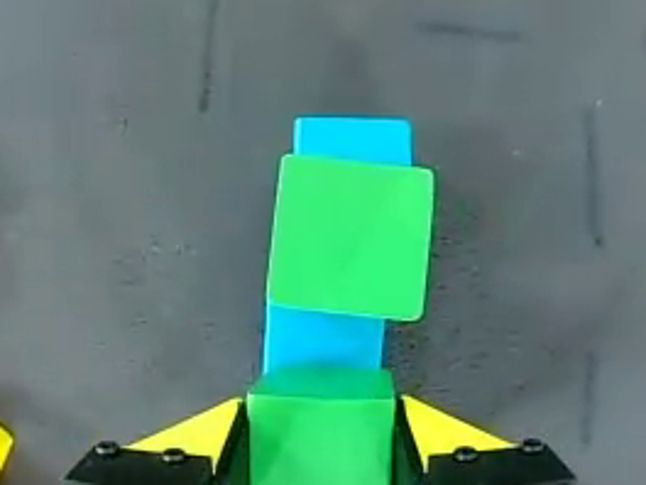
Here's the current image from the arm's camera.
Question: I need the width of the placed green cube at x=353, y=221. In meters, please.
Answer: 0.029

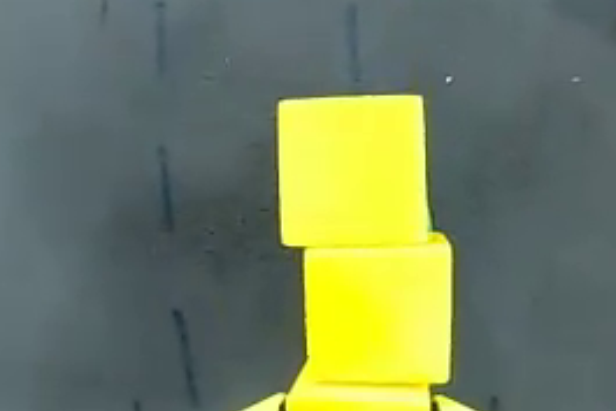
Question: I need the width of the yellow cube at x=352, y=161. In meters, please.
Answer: 0.028

